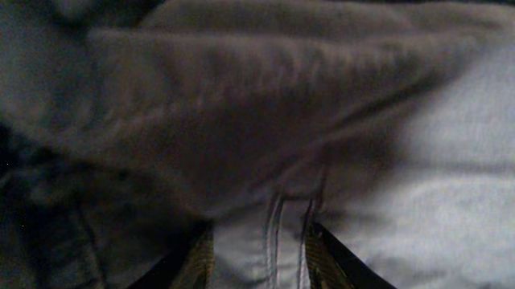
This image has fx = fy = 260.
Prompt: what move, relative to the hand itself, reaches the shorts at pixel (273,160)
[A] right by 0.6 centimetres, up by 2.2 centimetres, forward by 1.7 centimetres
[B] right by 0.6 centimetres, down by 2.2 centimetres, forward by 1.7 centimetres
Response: A

